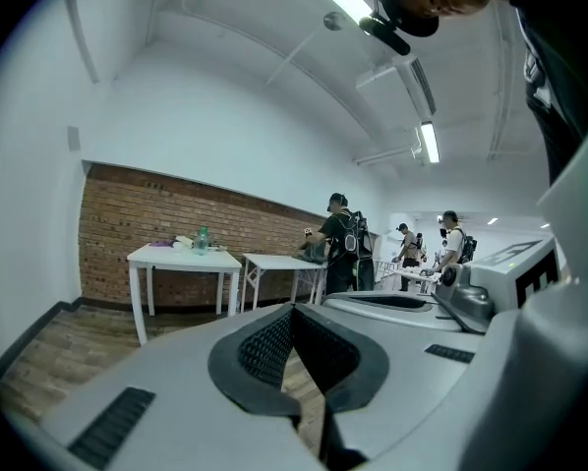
How far away from the viewer does the tabletop at (184, 258) sit? In feet, please. Reply in plain English.
=> 3.1 ft.
How far away from the viewer does the spot at (195, 272) sit? In feet, please. Reply in plain English.
=> 4.4 ft.
How far away from the viewer does the spot at (212, 262) sit? In feet, please. Reply in plain English.
=> 3.3 ft.
